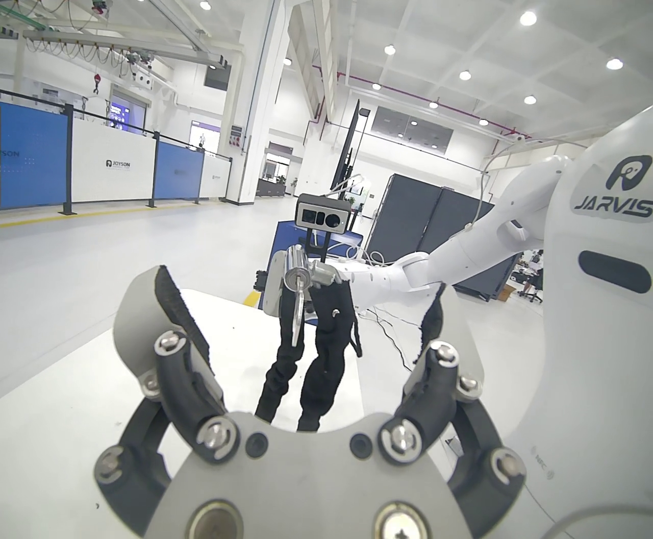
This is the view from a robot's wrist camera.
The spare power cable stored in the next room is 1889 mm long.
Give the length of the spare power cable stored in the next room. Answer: 1889 mm
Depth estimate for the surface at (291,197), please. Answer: 7.22 m
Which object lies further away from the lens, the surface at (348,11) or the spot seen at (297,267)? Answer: the surface at (348,11)
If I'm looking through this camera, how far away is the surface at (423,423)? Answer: 0.06 m
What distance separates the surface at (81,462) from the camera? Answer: 0.29 m
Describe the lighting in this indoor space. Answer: Bright, from ceiling lights
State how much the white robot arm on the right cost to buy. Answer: I can't tell the arm's price from the photo.
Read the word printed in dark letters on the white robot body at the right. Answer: JARVIS
